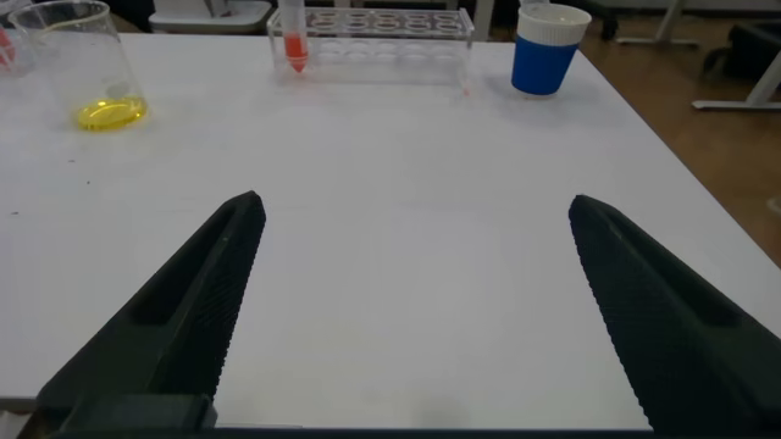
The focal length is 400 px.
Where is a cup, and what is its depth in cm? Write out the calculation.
Pixel: (552, 23)
Endpoints: (516, 46), (574, 53)
Apparent span = √((574 - 516)² + (53 - 46)²) = 58 px
True span ≈ 6.4 cm
Depth = focal length · true span / apparent span = 400 · 6.4 / 58 = 44.1 cm
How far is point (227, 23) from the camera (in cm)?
195.9
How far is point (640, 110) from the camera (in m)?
1.99
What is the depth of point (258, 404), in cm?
21.9
